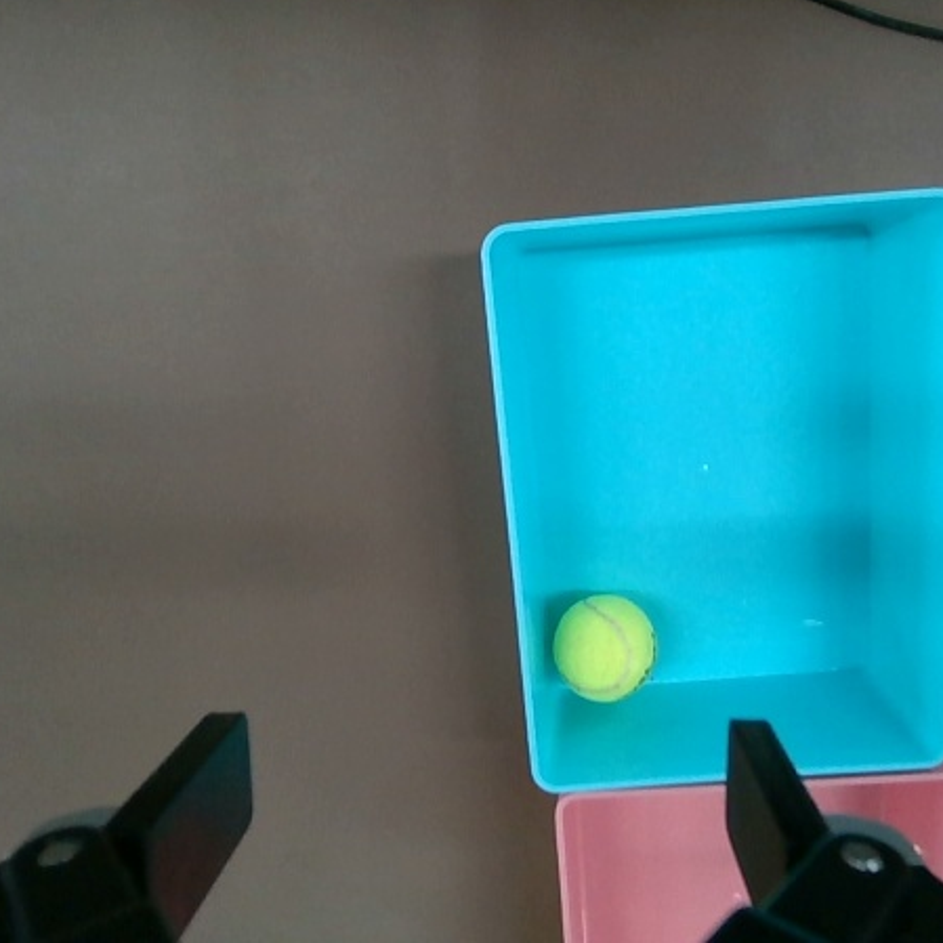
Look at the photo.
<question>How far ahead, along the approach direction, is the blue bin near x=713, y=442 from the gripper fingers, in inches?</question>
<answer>14.3 in</answer>
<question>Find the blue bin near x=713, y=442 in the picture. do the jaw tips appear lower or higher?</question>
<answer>Lower</answer>
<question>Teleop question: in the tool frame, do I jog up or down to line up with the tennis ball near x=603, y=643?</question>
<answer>Down</answer>
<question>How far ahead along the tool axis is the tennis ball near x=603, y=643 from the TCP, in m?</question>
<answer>0.321 m</answer>
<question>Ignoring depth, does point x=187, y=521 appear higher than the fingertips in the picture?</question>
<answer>Yes</answer>
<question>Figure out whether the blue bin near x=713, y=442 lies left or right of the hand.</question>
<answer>Right</answer>
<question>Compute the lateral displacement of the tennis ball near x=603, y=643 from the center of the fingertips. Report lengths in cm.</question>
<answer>Right: 4.7 cm</answer>
